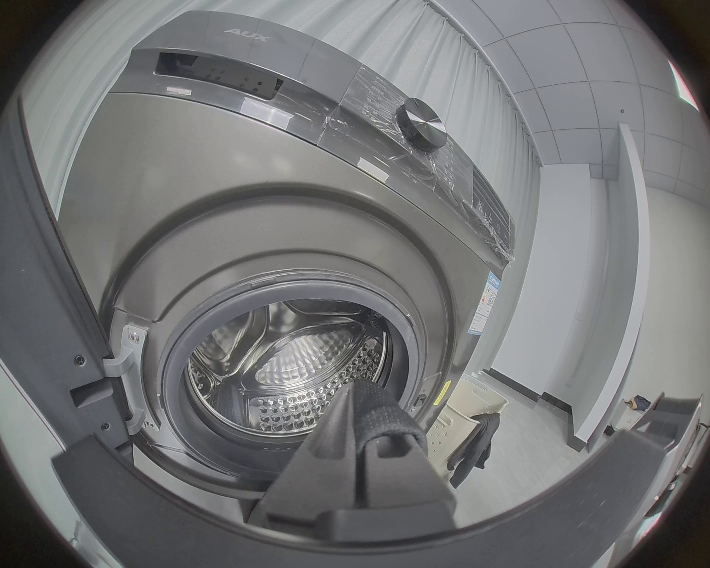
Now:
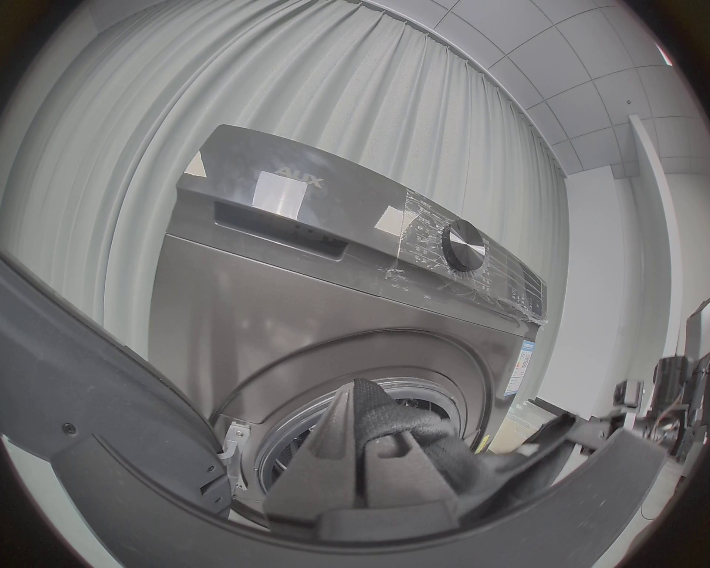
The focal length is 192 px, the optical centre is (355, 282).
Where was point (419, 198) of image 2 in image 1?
[374, 74]
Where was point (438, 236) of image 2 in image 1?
[392, 108]
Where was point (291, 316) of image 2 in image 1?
[202, 155]
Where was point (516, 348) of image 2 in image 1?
[481, 277]
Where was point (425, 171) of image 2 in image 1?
hidden
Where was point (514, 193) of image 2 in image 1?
[487, 164]
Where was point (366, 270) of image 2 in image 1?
[301, 114]
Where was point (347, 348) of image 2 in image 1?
[269, 211]
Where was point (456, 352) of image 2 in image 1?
[413, 254]
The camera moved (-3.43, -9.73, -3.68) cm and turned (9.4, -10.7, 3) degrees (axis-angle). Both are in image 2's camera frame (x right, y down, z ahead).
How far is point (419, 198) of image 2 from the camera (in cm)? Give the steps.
Match in image 1: (374, 74)
Lens distortion: too large to triangulate
Estimated depth ≈ 20.1 cm
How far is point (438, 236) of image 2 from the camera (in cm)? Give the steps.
Match in image 1: (392, 108)
Lens distortion: too large to triangulate
Estimated depth ≈ 20.1 cm
